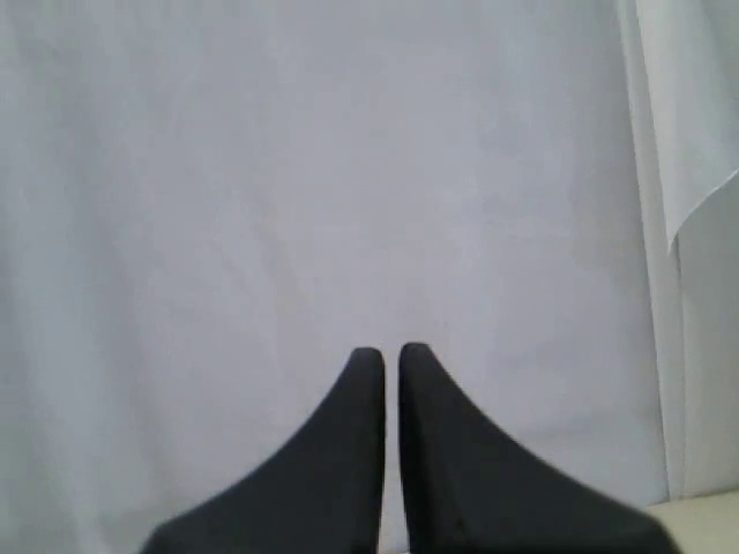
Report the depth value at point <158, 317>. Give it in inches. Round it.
Approx. 28 in.
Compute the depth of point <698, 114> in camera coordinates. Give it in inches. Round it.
Approx. 25 in.
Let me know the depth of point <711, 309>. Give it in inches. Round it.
Approx. 27 in.
